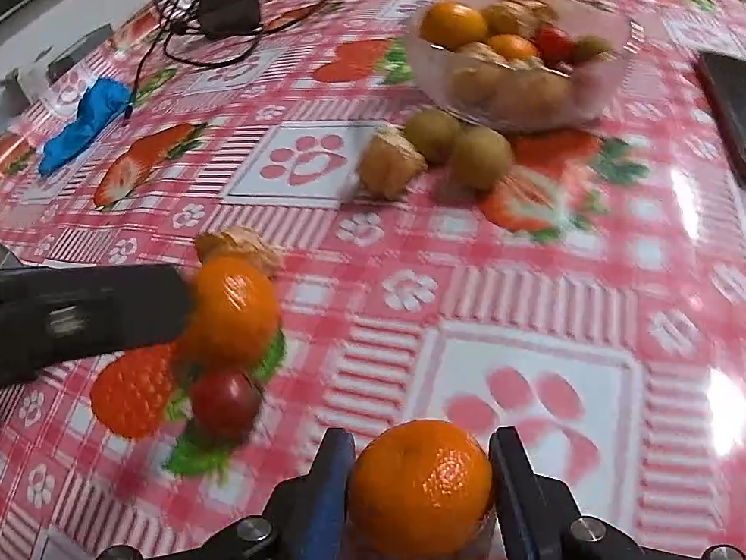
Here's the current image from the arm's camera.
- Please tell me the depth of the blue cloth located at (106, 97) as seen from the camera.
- roughly 11.9 inches
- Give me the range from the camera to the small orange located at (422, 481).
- roughly 3.7 inches
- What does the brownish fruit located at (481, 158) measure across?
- roughly 0.9 inches
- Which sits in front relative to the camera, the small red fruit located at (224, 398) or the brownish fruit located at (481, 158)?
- the small red fruit
